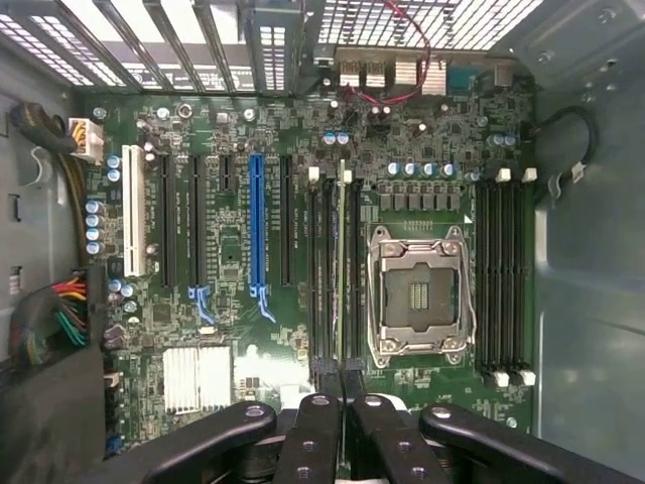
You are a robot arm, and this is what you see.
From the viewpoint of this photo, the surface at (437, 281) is 291 millimeters away.
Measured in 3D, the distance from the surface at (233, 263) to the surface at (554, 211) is 234 millimeters.
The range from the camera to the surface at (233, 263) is 279 millimeters.
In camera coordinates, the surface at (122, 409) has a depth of 273 millimeters.
